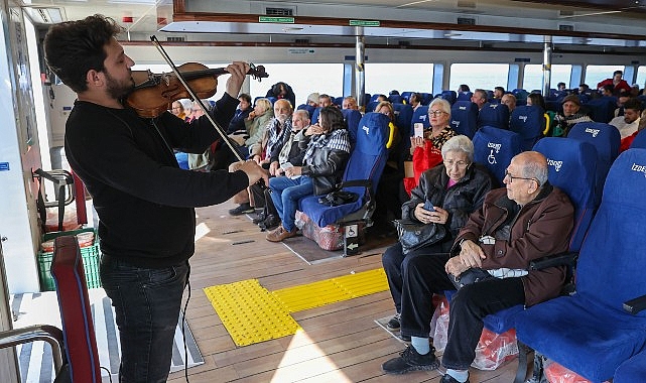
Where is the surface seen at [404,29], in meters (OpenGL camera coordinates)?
(1.18, 2.34, -7.27)

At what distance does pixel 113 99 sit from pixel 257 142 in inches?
176

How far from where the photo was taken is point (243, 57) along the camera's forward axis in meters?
9.99

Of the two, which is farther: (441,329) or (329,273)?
(329,273)

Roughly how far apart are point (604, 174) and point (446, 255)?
3.15 feet

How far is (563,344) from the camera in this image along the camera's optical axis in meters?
1.98

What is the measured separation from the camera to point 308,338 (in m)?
2.98

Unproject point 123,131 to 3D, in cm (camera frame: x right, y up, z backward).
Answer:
(-58, 17, -145)

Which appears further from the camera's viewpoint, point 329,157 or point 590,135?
point 329,157

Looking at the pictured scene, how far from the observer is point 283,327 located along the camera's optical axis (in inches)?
123

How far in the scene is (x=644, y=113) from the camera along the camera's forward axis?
4645 mm

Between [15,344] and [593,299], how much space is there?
2289mm

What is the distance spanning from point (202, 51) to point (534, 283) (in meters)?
8.46

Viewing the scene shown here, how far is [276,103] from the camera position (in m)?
5.43

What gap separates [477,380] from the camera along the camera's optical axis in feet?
8.34

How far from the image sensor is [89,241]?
11.8ft

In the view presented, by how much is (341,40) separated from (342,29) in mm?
3880

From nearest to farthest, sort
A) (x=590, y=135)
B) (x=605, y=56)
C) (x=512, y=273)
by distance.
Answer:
(x=512, y=273) → (x=590, y=135) → (x=605, y=56)

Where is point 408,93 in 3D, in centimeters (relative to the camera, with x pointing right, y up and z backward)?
(185, 213, -1088)

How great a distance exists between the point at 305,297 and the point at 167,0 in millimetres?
3420

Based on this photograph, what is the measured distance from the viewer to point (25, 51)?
5.39 meters

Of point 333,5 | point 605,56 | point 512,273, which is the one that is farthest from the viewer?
point 605,56

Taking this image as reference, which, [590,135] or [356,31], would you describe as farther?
[356,31]
